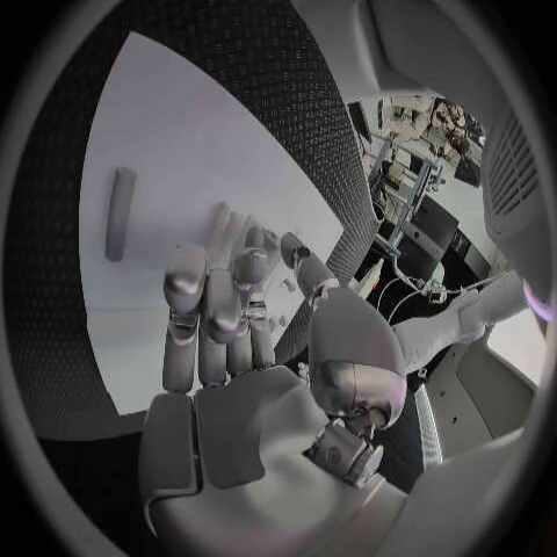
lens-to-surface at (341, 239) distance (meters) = 0.347
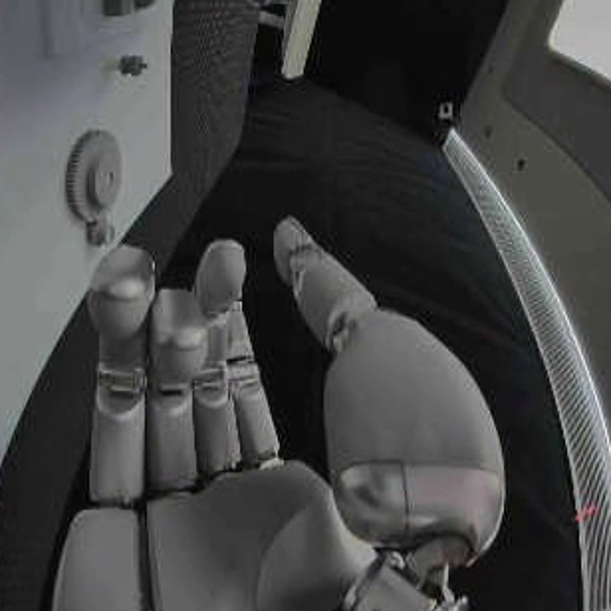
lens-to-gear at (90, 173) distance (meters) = 0.153
